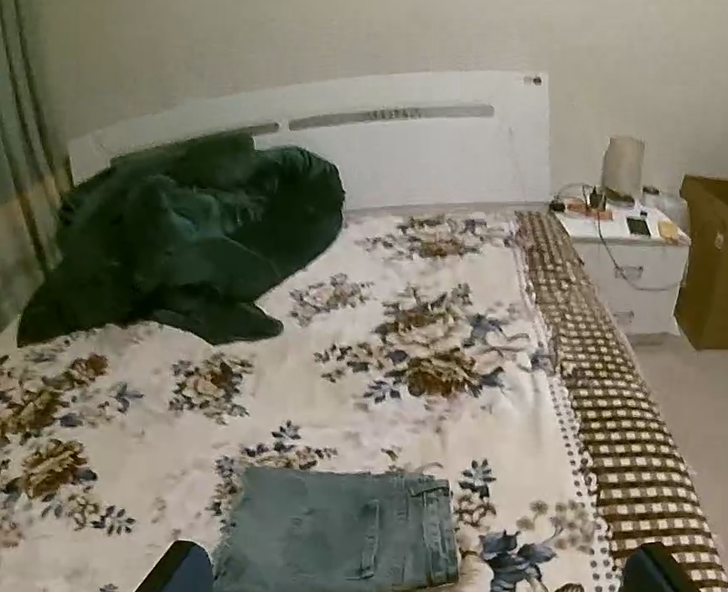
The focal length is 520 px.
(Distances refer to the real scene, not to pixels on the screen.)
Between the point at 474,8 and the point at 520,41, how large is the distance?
21.0 cm

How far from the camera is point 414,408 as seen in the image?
971 millimetres

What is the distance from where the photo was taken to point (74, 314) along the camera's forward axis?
1.407 m

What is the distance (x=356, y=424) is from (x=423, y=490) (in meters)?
0.286

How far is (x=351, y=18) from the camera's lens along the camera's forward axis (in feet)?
5.735

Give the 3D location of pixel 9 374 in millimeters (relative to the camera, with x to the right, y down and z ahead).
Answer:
(-1074, 173, 1276)

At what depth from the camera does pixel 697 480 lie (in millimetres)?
1285

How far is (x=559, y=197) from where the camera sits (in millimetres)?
1938

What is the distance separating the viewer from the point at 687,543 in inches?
23.87

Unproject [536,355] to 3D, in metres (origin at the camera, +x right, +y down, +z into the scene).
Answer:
(0.371, 0.121, 1.064)

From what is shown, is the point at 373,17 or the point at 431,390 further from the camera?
the point at 373,17

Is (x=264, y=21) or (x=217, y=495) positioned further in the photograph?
(x=264, y=21)

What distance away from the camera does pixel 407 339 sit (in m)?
1.178

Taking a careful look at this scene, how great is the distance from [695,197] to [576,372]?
1340 millimetres

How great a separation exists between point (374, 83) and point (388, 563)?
1688 mm

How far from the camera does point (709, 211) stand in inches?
66.11

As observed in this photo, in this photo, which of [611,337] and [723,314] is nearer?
[611,337]
